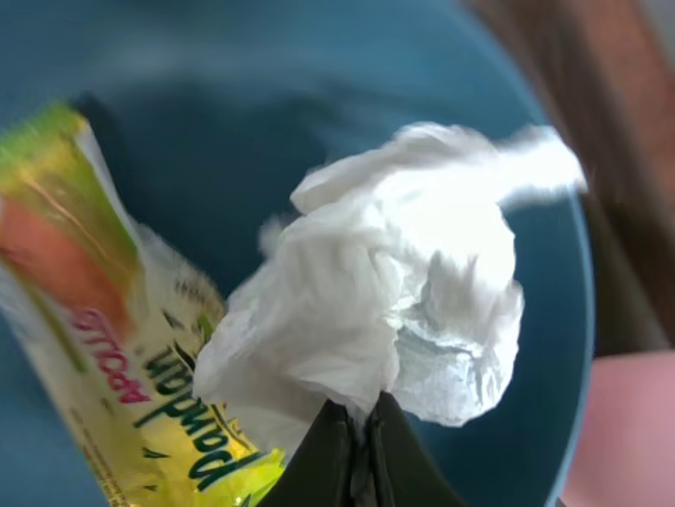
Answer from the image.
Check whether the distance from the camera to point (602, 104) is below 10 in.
Yes
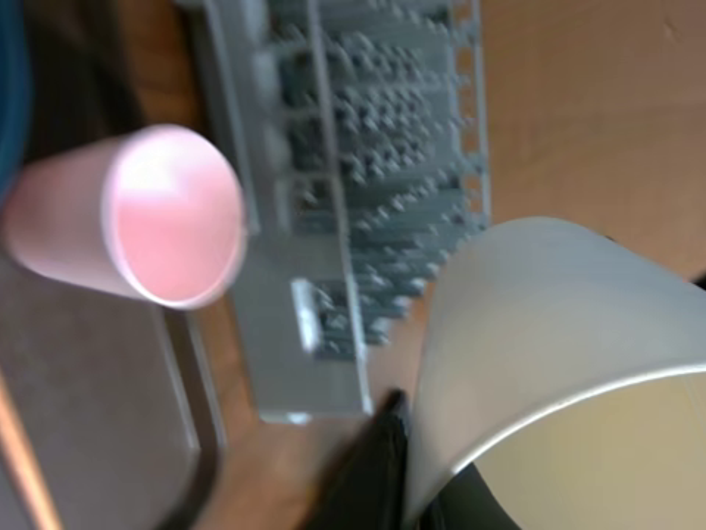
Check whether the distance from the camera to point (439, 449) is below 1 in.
No
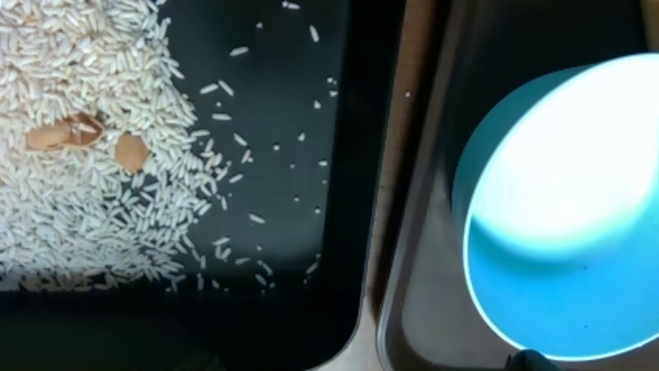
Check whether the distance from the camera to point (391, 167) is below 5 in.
No
